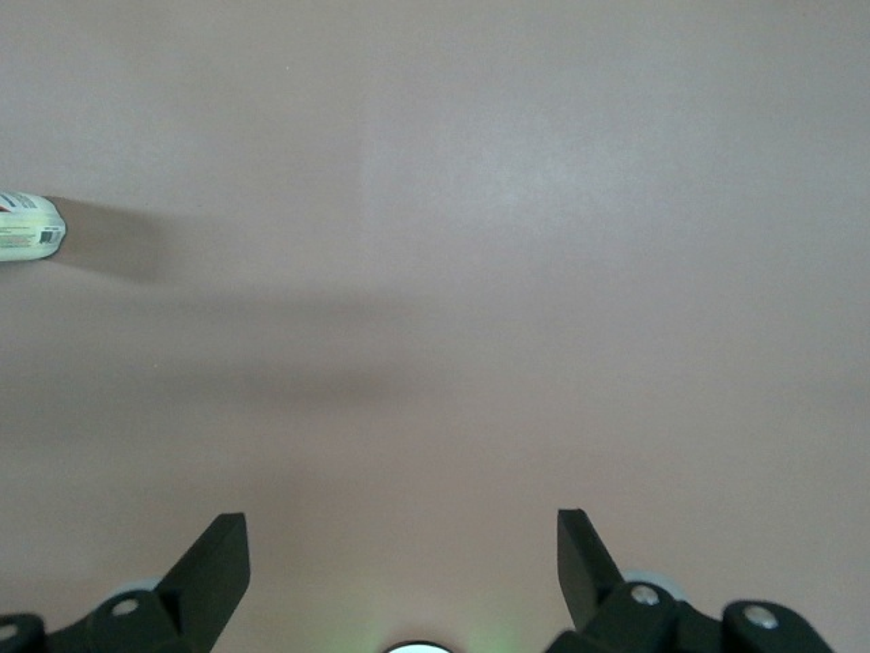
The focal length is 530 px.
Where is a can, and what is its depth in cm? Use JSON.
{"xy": [30, 226], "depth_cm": 54.3}
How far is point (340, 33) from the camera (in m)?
0.563
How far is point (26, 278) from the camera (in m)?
0.609
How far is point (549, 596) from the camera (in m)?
0.689
